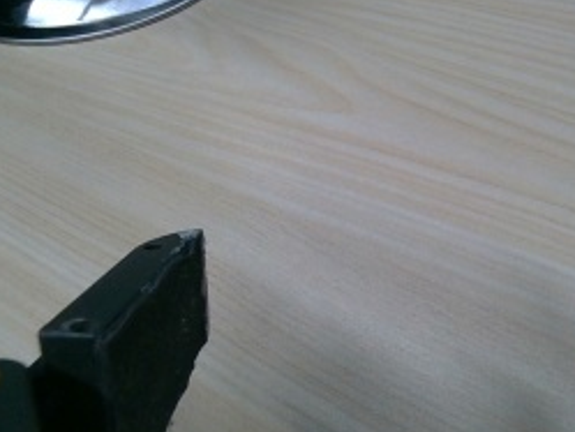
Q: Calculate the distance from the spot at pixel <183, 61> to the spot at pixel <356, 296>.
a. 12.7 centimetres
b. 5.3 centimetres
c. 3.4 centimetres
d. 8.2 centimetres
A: a
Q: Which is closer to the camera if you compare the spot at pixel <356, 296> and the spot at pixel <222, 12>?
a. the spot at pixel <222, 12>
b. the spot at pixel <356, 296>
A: b
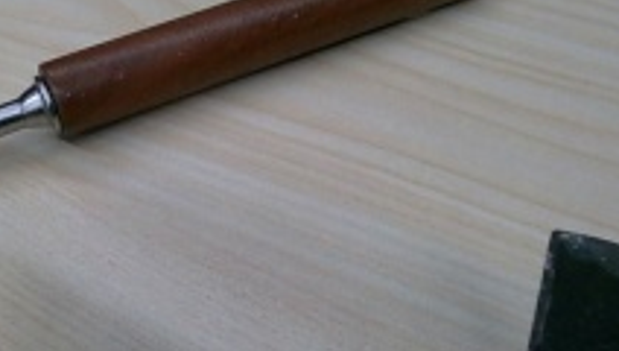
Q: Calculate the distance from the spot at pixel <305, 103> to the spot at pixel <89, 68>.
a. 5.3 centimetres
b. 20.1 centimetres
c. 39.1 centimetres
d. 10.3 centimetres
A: a
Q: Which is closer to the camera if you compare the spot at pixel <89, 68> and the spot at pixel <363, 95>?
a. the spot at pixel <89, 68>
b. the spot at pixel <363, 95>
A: a
